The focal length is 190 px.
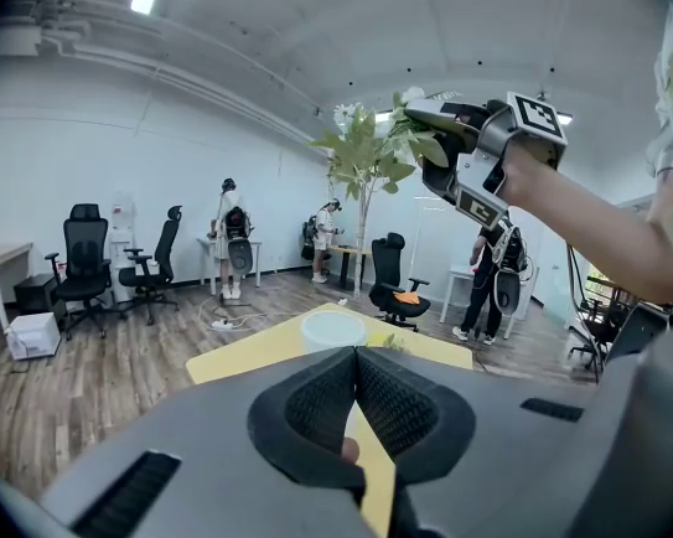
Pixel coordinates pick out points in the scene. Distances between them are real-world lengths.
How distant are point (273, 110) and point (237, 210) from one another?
2430 millimetres

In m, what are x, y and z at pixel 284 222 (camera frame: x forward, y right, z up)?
(4.168, -1.200, 1.052)

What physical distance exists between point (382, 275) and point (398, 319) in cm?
61.9

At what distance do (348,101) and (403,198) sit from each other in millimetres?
2497

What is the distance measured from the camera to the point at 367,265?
426.6 centimetres

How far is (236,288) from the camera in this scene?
8.770 ft

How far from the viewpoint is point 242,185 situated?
3180 mm

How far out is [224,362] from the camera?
436 millimetres

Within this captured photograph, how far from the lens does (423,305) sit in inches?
75.06

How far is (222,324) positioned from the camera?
184.9 cm

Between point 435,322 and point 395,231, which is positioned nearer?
point 435,322

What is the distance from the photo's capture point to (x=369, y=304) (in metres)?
3.05

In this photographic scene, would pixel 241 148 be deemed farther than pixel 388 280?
Yes

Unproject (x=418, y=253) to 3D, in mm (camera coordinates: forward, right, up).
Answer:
(3720, 1722, 316)

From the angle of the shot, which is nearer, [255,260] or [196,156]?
[196,156]

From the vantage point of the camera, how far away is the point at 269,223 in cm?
387.2

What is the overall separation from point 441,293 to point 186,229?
4.79m

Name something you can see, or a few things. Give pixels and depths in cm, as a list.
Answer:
- vase [331, 330]: 25.0 cm
